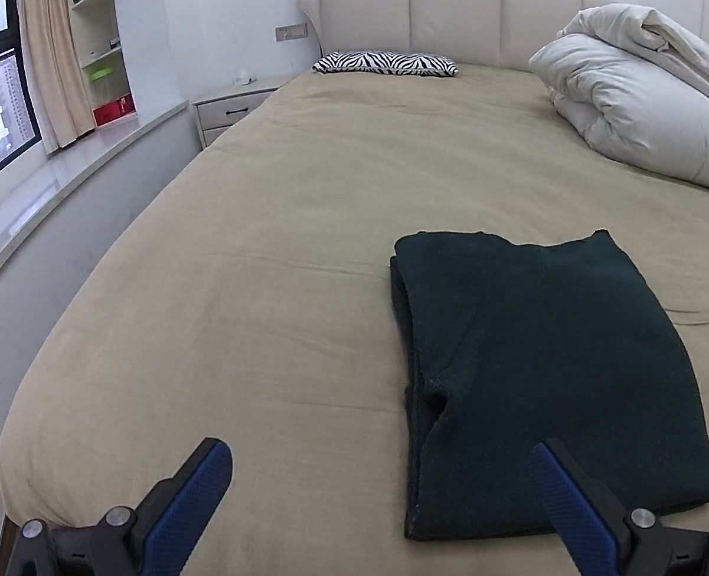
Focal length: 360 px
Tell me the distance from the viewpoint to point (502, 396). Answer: Looks like 21.3 centimetres.
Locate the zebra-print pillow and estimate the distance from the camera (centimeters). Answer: (387, 63), 128.0 centimetres
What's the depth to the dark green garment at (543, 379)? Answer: The camera is 22.0 centimetres from the dark green garment at (543, 379).
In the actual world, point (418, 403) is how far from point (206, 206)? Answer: Somewhere around 37.7 centimetres.
